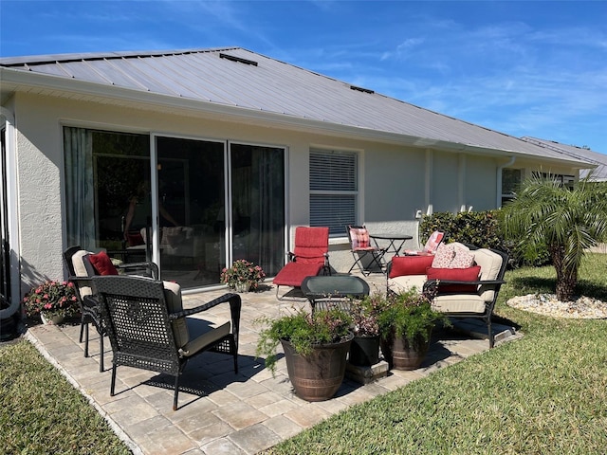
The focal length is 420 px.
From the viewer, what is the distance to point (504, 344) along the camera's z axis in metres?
4.40

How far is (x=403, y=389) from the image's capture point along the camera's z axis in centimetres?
329

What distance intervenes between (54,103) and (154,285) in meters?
3.61

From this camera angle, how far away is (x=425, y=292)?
4238 millimetres

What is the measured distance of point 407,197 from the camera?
9703 mm

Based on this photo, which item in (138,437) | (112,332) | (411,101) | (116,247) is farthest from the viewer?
(411,101)

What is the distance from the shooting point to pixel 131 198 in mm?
5984

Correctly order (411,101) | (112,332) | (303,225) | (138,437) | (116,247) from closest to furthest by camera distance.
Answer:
(138,437) < (112,332) < (116,247) < (303,225) < (411,101)

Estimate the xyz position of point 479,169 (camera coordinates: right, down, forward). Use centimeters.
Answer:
(480, -159, 1158)

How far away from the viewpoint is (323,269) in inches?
261

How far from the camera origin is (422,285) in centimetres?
475

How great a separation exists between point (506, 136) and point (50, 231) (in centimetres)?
1519

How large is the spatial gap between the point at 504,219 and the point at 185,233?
472cm

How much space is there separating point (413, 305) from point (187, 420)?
201cm

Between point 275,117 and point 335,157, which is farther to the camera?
point 335,157

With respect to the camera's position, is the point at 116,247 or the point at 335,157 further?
the point at 335,157

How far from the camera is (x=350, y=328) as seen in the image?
3.36 metres

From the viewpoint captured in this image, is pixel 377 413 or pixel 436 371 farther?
pixel 436 371

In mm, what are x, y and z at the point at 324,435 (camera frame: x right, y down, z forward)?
(131, 1275, 2598)

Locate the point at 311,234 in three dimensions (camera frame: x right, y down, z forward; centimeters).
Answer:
(14, 12, 729)

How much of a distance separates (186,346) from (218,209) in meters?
3.89

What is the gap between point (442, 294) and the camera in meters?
4.54

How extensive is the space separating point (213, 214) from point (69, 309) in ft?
8.20
